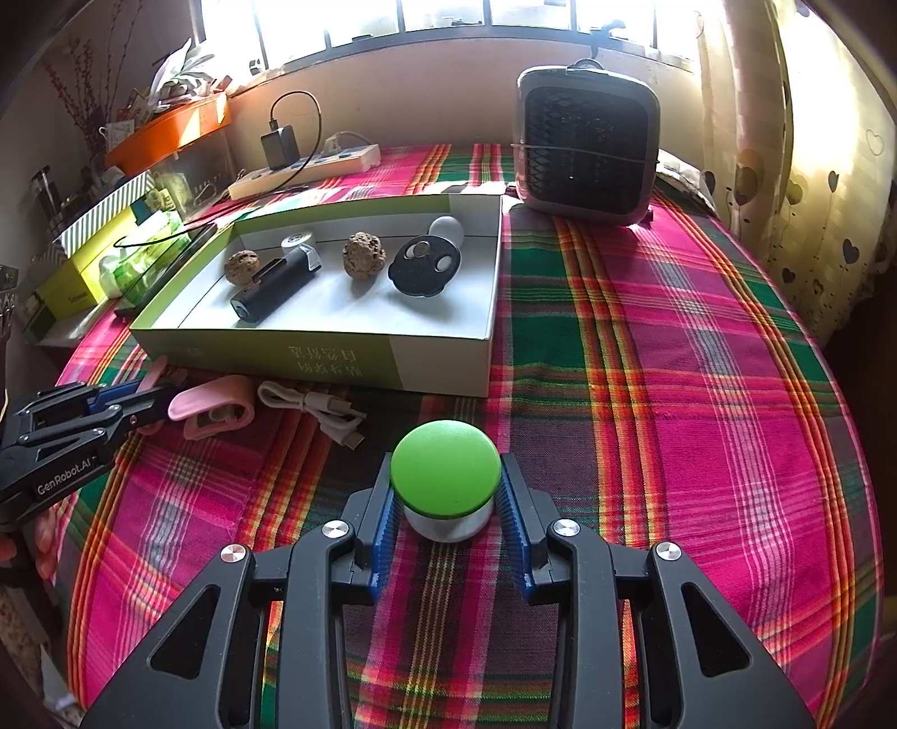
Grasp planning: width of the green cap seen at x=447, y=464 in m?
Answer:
Roughly 0.033 m.
